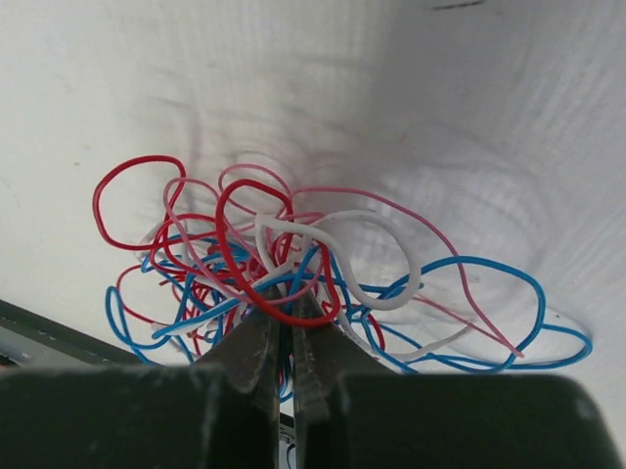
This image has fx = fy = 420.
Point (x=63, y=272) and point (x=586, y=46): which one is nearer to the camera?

Point (x=586, y=46)

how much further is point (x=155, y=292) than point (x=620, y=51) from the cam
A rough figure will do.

17 centimeters

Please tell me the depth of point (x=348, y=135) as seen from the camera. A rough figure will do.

12 centimeters

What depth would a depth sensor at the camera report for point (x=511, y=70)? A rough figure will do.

9 centimeters

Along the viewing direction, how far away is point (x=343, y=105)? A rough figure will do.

11 centimeters

